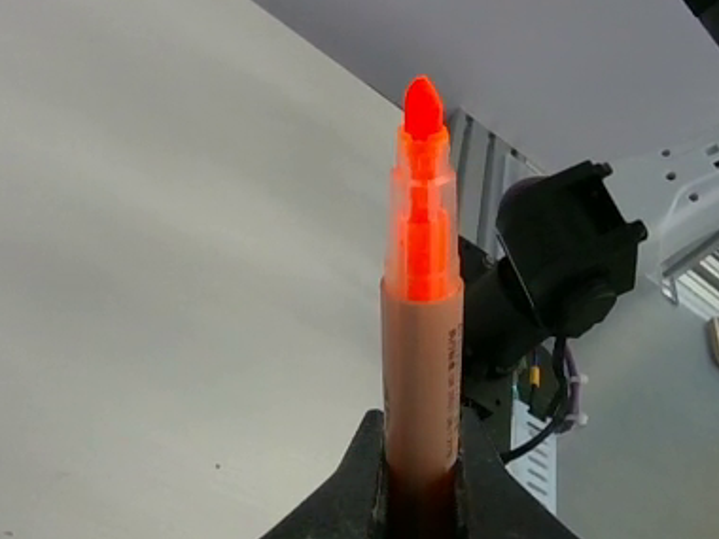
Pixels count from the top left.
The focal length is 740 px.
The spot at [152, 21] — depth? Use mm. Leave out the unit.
563

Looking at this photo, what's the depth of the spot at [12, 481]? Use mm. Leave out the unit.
313

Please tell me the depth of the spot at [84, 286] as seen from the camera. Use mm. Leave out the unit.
392

